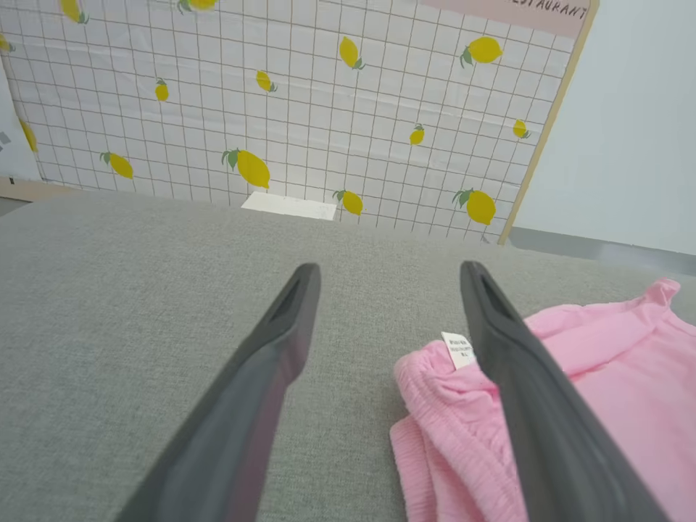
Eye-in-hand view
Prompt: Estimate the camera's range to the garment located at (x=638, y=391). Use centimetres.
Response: 20.9 cm

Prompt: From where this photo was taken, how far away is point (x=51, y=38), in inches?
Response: 29.9 in

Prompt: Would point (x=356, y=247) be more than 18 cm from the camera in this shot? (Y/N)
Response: Y

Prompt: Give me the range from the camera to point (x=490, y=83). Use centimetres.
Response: 72.0 cm

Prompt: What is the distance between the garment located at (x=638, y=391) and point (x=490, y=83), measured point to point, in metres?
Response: 0.705 m

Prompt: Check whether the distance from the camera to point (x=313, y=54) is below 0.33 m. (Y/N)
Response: N

